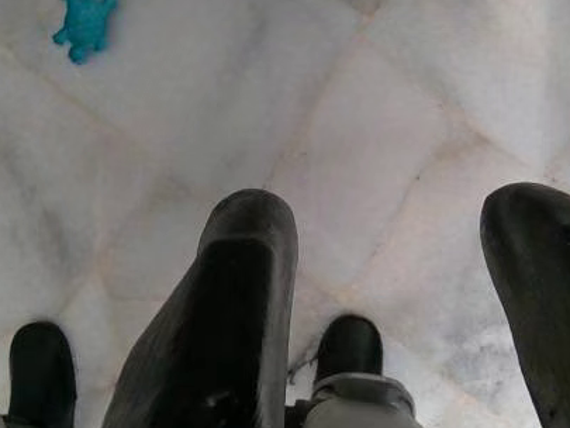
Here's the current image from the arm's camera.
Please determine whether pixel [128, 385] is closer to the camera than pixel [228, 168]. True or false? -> True
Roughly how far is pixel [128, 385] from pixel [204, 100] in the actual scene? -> Roughly 62.6 cm
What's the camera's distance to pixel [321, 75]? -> Roughly 65.9 cm
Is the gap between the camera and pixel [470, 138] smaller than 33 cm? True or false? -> False
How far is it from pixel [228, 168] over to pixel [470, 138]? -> Roughly 28.0 cm
